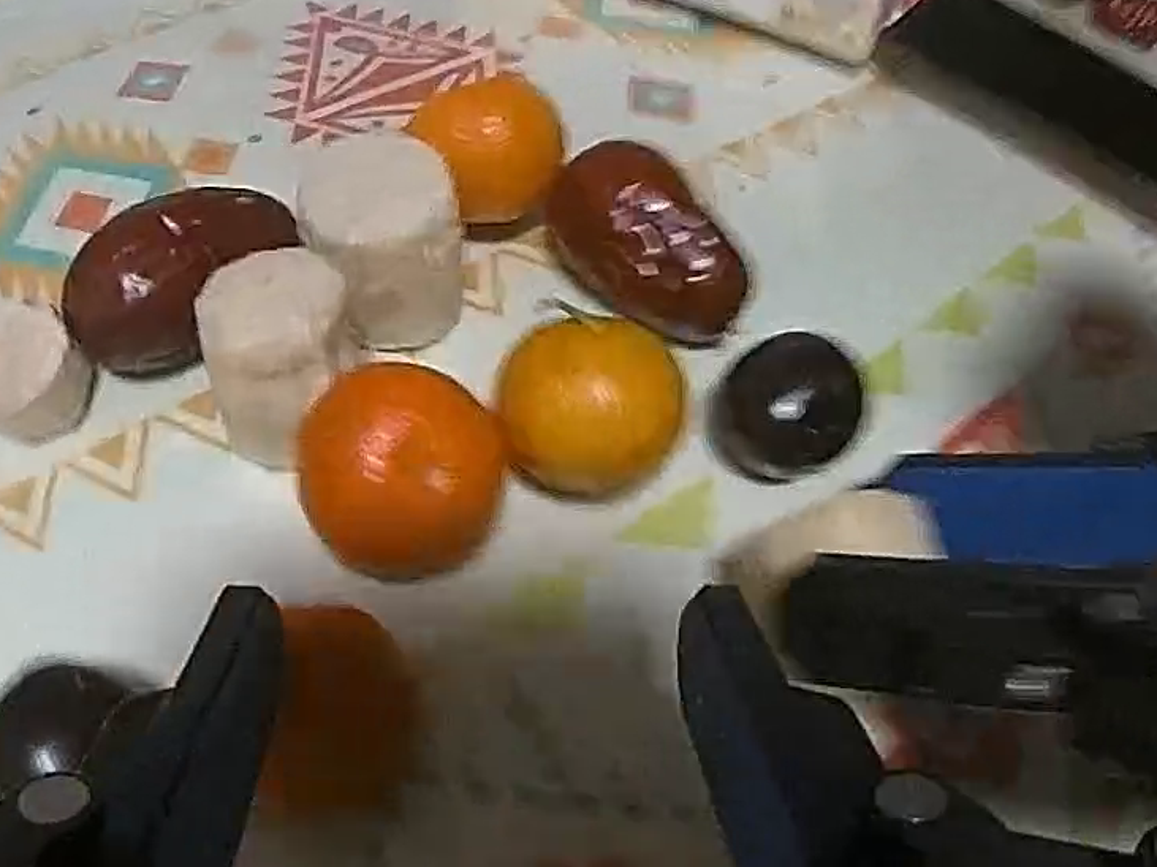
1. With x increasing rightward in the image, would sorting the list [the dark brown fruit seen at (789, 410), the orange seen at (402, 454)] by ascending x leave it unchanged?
no
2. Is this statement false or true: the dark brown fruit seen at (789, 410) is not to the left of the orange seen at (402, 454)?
true
